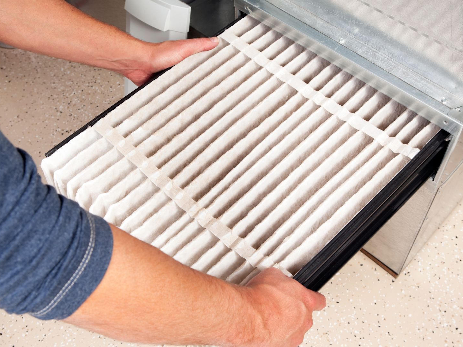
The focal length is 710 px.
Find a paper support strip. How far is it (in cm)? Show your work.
Position in the image: (319, 98)
Edge pixels: (221, 33), (412, 157)
Size in the image = sqrt((412 - 221)^2 + (157 - 33)^2) = 228 px
Real size ≈ 35.0 cm
Depth = focal length * real size / size in the image = 710 * 35.0 / 228 = 109.0 cm
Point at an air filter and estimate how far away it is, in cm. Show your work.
Position in the image: (242, 156)
Edge pixels: (54, 184), (437, 128)
Size in the image = sqrt((437 - 54)^2 + (184 - 128)^2) = 387 px
Real size ≈ 56.6 cm
Depth = focal length * real size / size in the image = 710 * 56.6 / 387 = 103.8 cm
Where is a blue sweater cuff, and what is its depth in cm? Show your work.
Position in the image: (82, 273)
Edge pixels: (54, 318), (108, 225)
Size in the image = sqrt((108 - 54)^2 + (318 - 225)^2) = 108 px
Real size ≈ 11.6 cm
Depth = focal length * real size / size in the image = 710 * 11.6 / 108 = 76.3 cm
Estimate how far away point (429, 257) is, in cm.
142.2
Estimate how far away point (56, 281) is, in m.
0.74
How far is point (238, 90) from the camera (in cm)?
110.5
